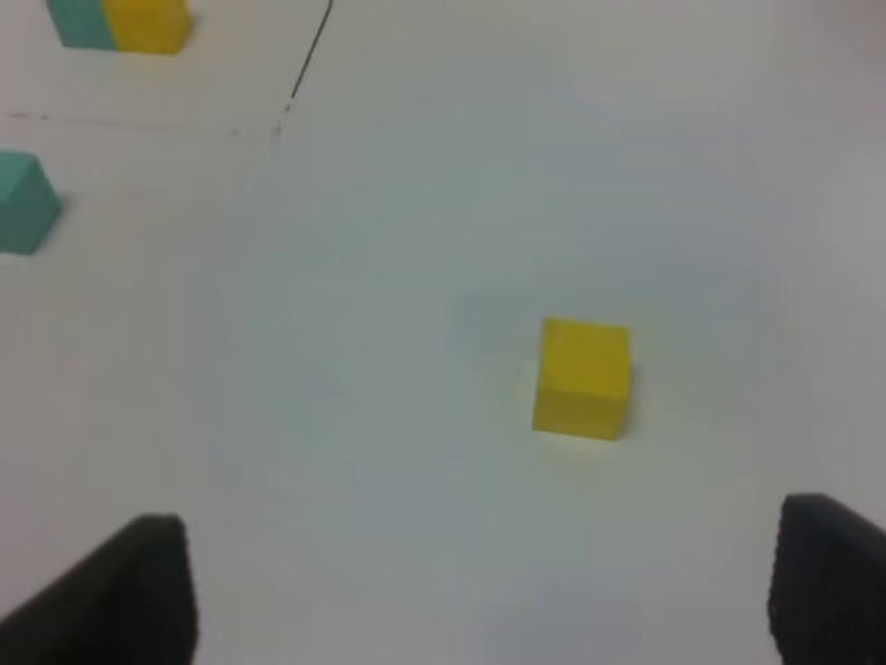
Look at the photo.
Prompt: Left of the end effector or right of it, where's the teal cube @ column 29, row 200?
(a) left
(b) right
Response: a

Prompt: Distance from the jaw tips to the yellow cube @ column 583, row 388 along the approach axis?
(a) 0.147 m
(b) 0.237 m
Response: b

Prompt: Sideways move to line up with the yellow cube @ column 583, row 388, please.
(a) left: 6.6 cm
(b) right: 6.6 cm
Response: b

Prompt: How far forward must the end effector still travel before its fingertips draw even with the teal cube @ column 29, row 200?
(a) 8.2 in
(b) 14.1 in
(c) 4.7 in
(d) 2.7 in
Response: b

